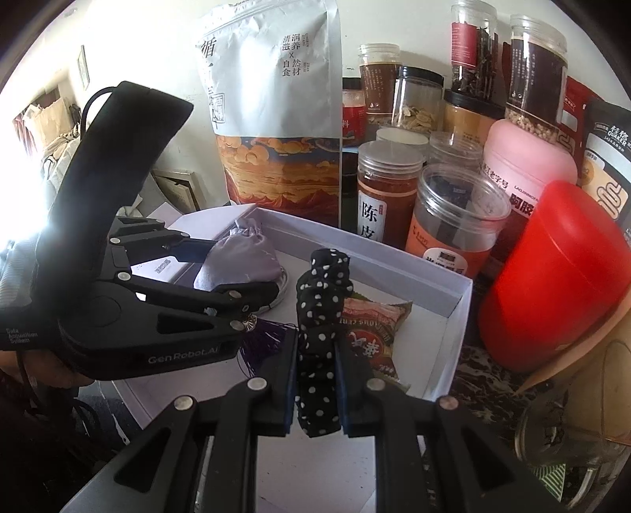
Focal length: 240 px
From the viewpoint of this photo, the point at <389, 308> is 174 millimeters away.
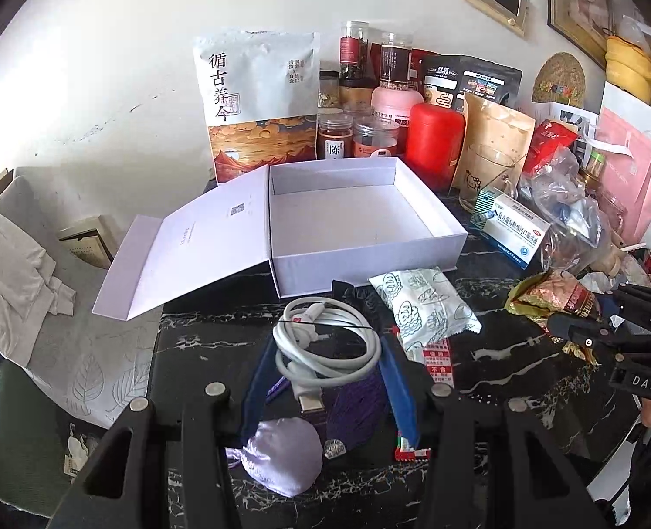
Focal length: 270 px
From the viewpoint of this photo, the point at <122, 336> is 540 millimeters away.
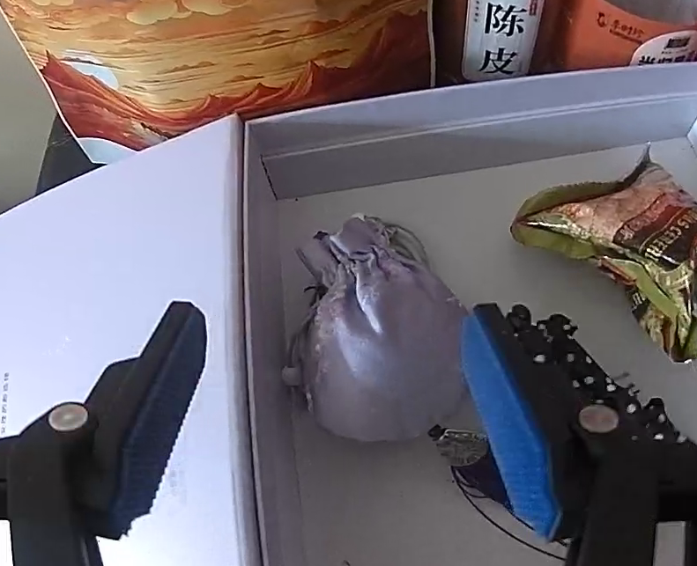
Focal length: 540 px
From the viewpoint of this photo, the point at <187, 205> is 192 millimeters away.
